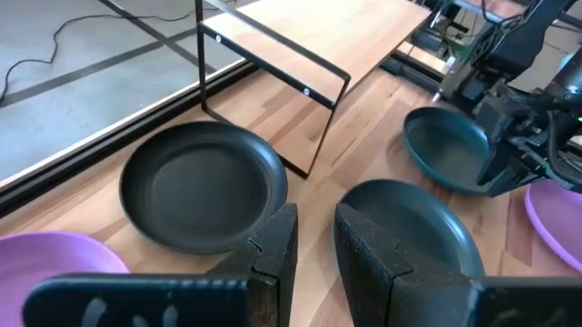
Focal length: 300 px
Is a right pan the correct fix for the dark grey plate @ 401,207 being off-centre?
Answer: Yes.
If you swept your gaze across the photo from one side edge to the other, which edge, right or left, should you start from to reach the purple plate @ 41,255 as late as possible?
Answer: Right.
